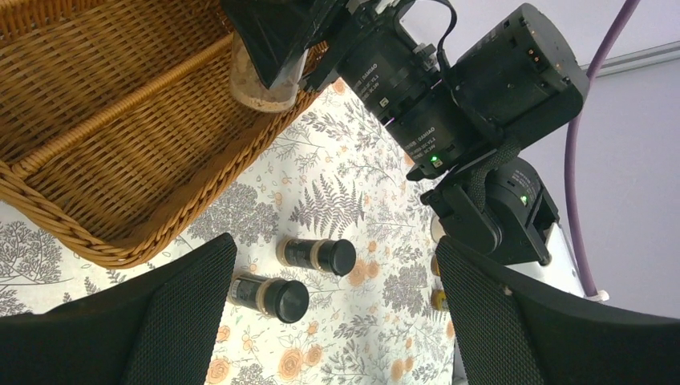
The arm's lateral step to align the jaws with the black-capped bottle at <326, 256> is 1.4 cm left.
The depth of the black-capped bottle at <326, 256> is 38.1 cm.
